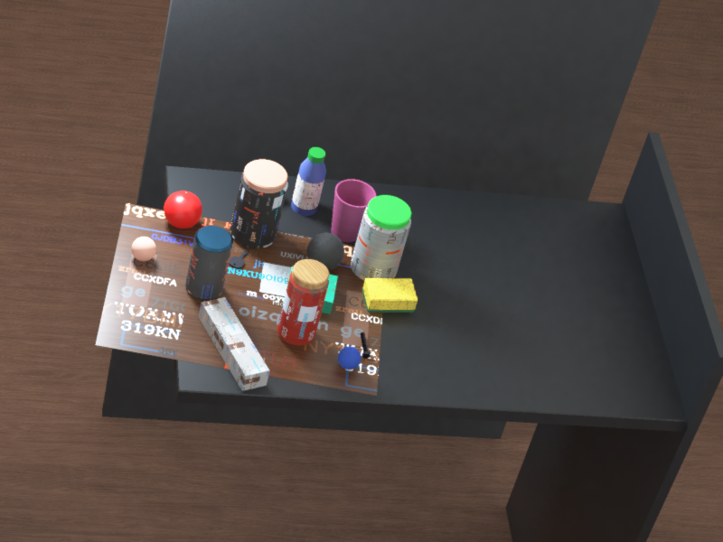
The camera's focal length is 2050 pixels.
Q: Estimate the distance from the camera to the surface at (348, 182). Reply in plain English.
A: It's about 3.71m away.
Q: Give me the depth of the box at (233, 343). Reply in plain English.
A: About 3.43m.
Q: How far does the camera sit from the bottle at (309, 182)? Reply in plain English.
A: That's 3.70m.
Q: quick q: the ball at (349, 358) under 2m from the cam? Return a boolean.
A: false
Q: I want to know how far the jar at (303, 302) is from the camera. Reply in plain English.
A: I'd estimate 3.43m.
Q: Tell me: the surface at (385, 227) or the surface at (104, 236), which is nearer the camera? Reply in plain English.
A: Going with the surface at (385, 227).
